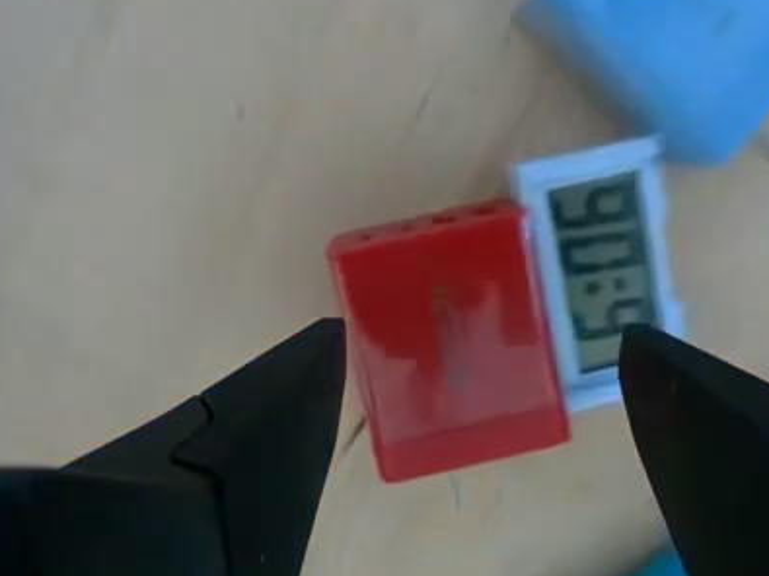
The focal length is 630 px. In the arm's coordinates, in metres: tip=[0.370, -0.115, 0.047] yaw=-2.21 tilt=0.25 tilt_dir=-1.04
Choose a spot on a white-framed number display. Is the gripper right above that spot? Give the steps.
White-framed number display: at (604, 273)
Spot straight below the gripper: (457, 311)
Gap right in the image: about 0.037 m
Gap up in the image: about 0.005 m
Image right, in the arm's axes = (cos(yaw), sin(yaw)) = (cos(-2.21), sin(-2.21)) = (-0.597, -0.803)
Image up, in the arm's axes = (-sin(yaw), cos(yaw)) = (0.803, -0.597)
Move = gap right * image right + gap up * image up = 0.037 * (-0.597, -0.803) + 0.005 * (0.803, -0.597) = (-0.018, -0.033) m
Target = tip + move = (0.370, -0.115) + (-0.018, -0.033) = (0.352, -0.148) m
Distance to move = sqrt((-0.018)^2 + (-0.033)^2) = 0.038 m
Lined up (within 0.02 m)? 0.038 >= 0.02, so no
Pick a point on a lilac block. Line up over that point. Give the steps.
Lilac block: at (690, 6)
Spot straight below the gripper: (457, 311)
Gap right in the image: about 0.047 m
Gap up in the image: about 0.064 m
Image right, in the arm's axes = (cos(yaw), sin(yaw)) = (cos(-2.21), sin(-2.21)) = (-0.597, -0.803)
Image up, in the arm's axes = (-sin(yaw), cos(yaw)) = (0.803, -0.597)
Move = gap right * image right + gap up * image up = 0.047 * (-0.597, -0.803) + 0.064 * (0.803, -0.597) = (0.023, -0.076) m
Target = tip + move = (0.370, -0.115) + (0.023, -0.076) = (0.393, -0.191) m
Distance to move = sqrt(0.023^2 + (-0.076)^2) = 0.079 m
Already lined up (within 0.02 m)? 0.079 >= 0.02, so no
